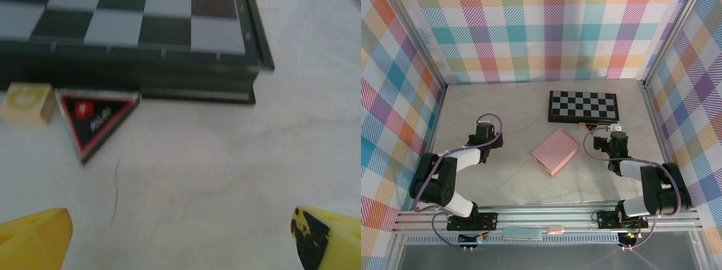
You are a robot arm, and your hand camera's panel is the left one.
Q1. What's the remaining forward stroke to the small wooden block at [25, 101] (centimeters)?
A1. 8.8cm

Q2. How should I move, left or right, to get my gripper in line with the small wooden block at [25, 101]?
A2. left

